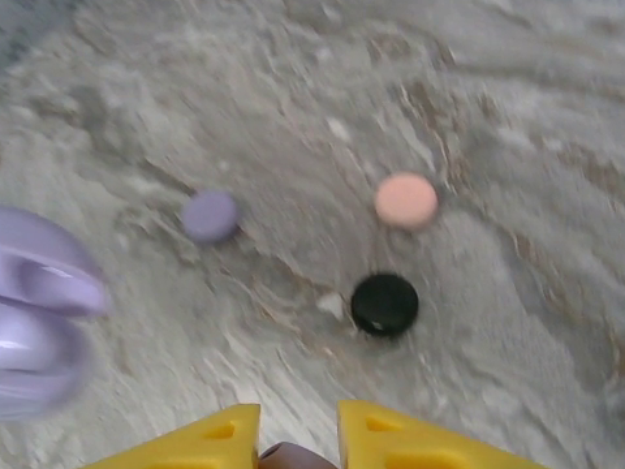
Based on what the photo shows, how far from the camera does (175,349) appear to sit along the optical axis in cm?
39.1

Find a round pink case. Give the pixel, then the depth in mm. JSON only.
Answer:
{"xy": [406, 202], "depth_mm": 408}

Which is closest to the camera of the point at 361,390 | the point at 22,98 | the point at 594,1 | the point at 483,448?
the point at 483,448

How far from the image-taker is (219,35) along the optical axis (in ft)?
1.931

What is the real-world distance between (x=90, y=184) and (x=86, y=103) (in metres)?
0.123

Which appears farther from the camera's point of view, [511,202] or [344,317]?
[511,202]

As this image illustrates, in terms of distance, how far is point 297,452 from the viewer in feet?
0.285

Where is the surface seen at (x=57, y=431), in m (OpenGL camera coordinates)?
(-0.190, -0.147, -0.370)

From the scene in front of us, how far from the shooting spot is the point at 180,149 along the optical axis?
503 mm

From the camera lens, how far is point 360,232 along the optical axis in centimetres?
42.0

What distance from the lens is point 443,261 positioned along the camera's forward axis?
39.6 cm

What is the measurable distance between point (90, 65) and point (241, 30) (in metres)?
0.187

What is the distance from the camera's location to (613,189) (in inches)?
15.96

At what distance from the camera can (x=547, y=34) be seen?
1.663 feet

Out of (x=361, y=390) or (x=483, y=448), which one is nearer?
(x=483, y=448)

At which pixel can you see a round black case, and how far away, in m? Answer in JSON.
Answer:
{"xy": [383, 304], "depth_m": 0.365}

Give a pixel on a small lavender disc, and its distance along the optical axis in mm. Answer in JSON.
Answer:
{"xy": [210, 218], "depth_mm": 430}

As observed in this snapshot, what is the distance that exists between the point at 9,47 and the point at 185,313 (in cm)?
52.2

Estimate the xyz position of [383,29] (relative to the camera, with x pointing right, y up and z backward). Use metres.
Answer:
(0.076, 0.221, -0.549)

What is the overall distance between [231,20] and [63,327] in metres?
0.561
